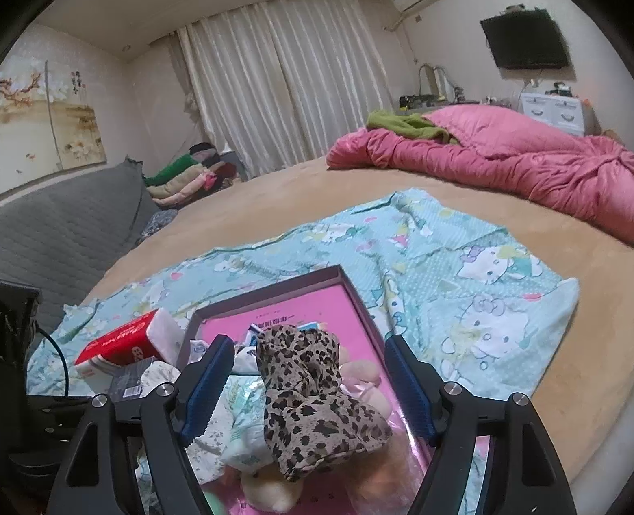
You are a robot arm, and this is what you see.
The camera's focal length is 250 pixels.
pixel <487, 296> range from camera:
23.9cm
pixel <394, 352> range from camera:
10.2cm
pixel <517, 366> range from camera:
14.8cm
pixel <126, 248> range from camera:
111.0cm
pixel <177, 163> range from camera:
167.7cm
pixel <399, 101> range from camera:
265.8cm
